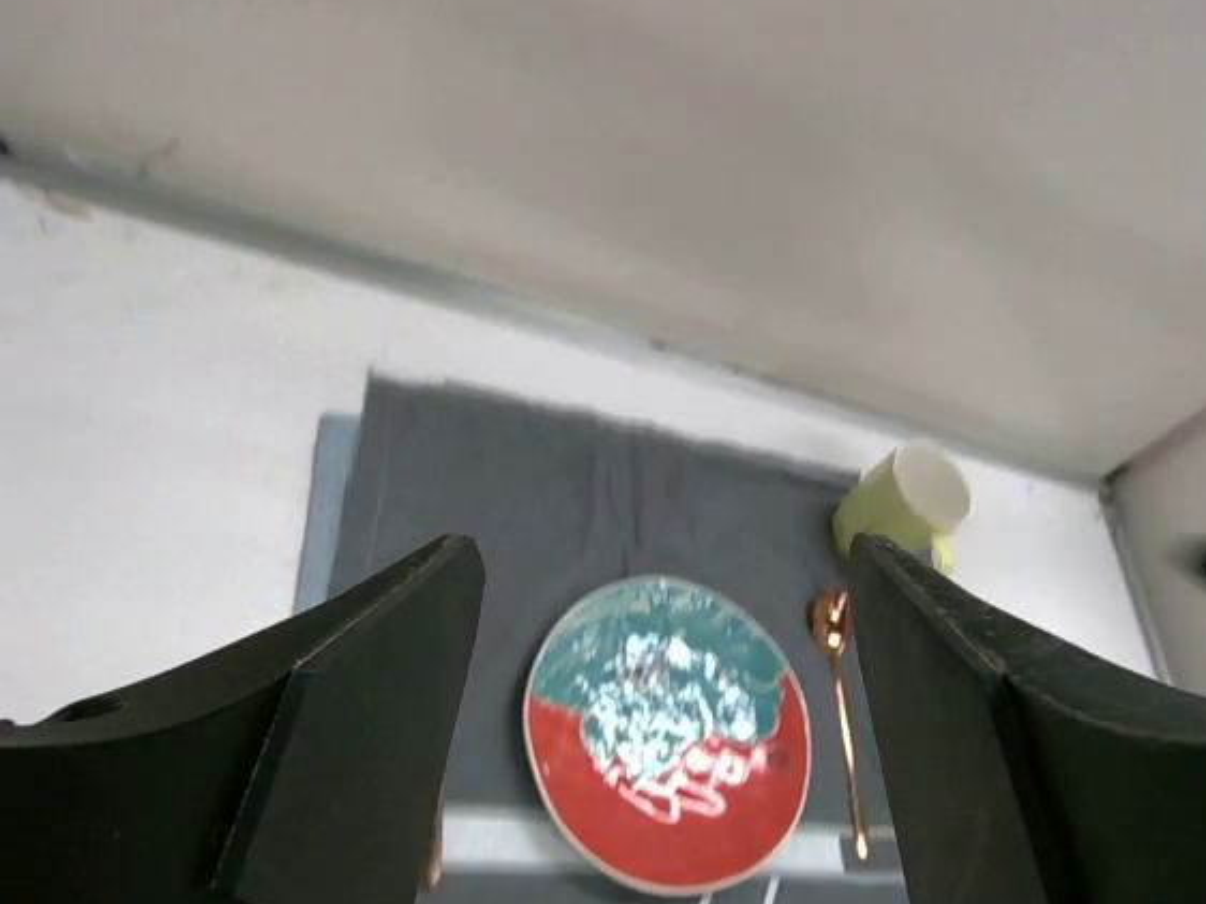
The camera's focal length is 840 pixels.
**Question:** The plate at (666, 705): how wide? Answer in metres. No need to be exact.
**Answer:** 0.22

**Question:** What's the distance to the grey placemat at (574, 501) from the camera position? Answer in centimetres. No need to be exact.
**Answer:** 66

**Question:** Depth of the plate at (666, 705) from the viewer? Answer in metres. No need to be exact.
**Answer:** 0.60

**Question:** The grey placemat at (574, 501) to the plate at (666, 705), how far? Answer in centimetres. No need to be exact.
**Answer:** 17

